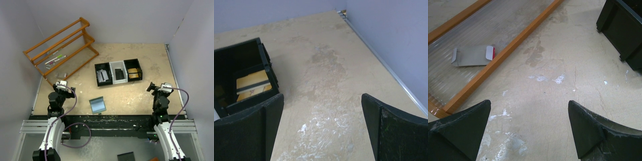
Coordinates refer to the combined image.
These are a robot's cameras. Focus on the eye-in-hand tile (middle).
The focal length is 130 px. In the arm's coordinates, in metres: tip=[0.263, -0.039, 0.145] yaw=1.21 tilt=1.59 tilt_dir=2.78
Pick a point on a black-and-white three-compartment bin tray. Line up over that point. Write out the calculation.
Black-and-white three-compartment bin tray: pixel (267, 67)
Spot straight below the gripper: (327, 135)
Gap right in the picture ~ -0.118 m
Gap up in the picture ~ 0.114 m
Picture right, in the arm's axes = (cos(yaw), sin(yaw)) = (cos(1.21), sin(1.21)) = (0.353, 0.936)
Picture up, in the arm's axes = (-sin(yaw), cos(yaw)) = (-0.936, 0.353)
Move = gap right * picture right + gap up * picture up = -0.118 * (0.353, 0.936) + 0.114 * (-0.936, 0.353) = (-0.148, -0.070) m
Target = tip + move = (0.263, -0.039) + (-0.148, -0.070) = (0.115, -0.109) m
Distance to move = sqrt((-0.148)**2 + (-0.070)**2) = 0.164 m
Already lined up (within 0.02 m)? 0.164 >= 0.02, so no
